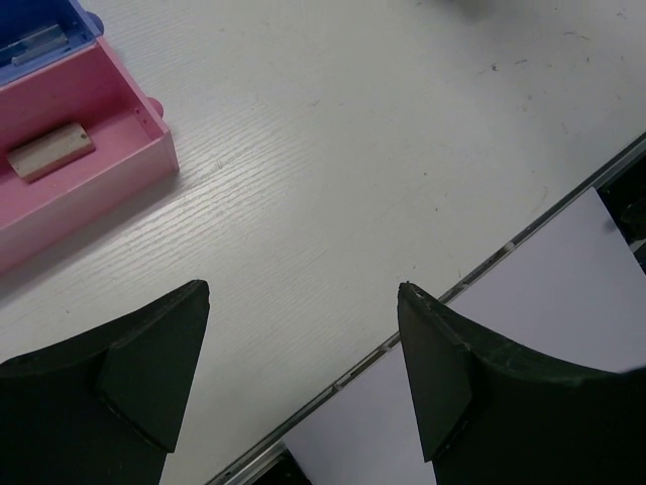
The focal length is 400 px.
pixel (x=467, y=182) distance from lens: 38.3 cm
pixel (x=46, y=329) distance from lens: 28.3 cm
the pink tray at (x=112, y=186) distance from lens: 26.6 cm
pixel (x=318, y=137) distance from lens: 35.1 cm
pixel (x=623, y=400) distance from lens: 4.3 cm
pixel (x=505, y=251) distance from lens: 38.3 cm
